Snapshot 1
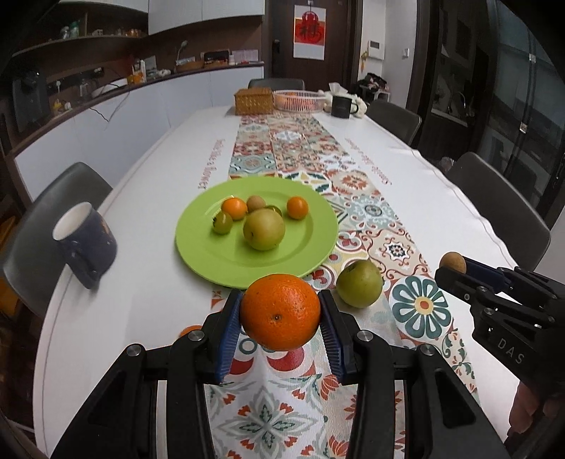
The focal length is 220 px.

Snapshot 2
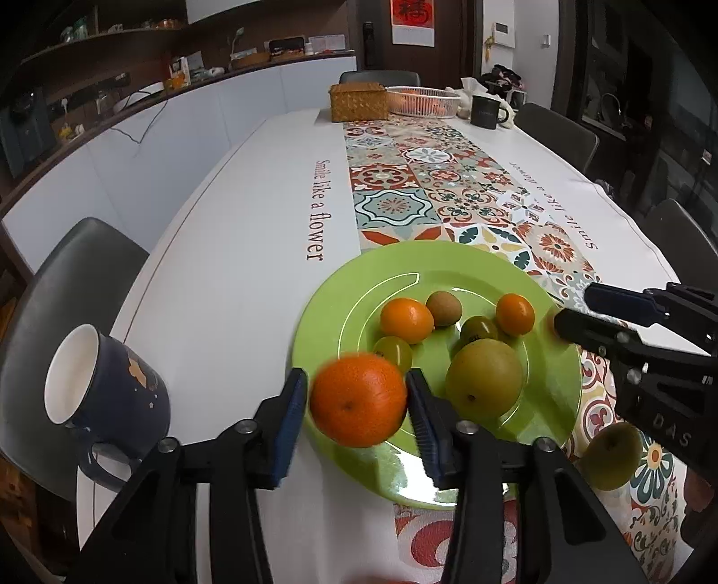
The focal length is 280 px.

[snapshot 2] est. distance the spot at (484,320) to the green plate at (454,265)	2.8 inches
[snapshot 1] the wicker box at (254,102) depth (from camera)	29.7 inches
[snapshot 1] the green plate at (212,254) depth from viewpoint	10.1 inches
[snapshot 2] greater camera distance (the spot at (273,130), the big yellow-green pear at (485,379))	the spot at (273,130)
